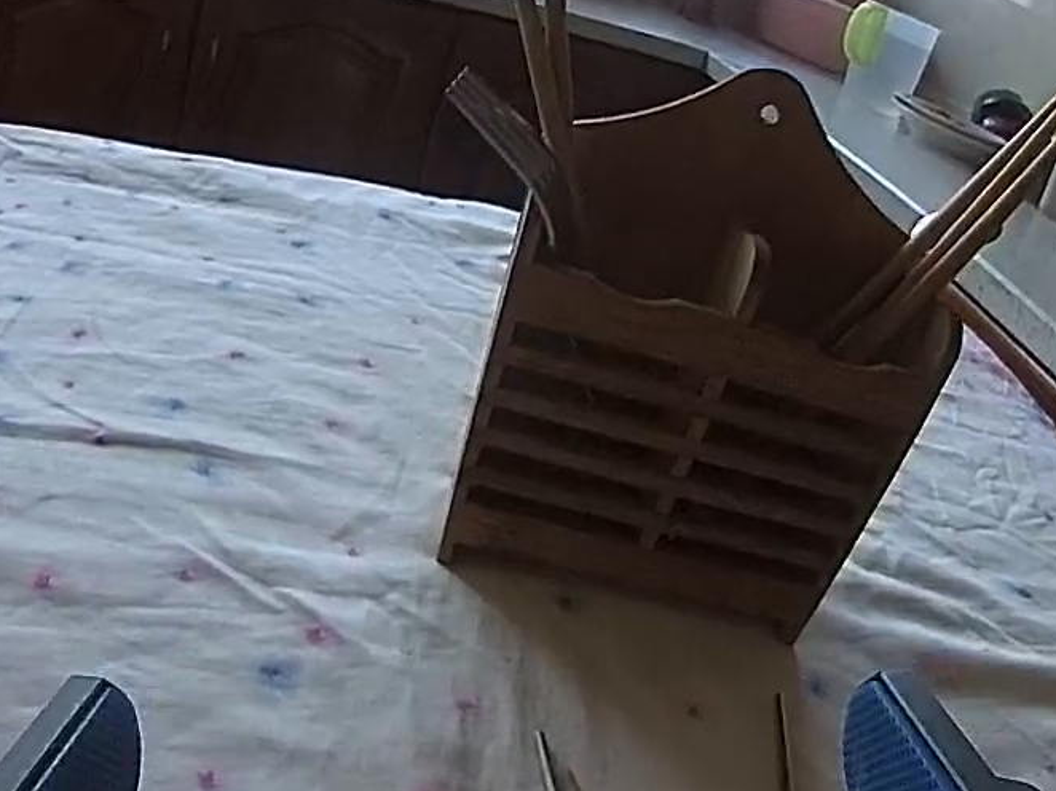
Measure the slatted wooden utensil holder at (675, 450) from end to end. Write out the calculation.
Physical span: about 19.1 cm
Edges: (662, 600), (789, 77)
Apparent span = sqrt((789 - 662)^2 + (600 - 77)^2) = 538 px
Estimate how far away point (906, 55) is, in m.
1.314
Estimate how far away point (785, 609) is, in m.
0.346
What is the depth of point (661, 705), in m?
0.309
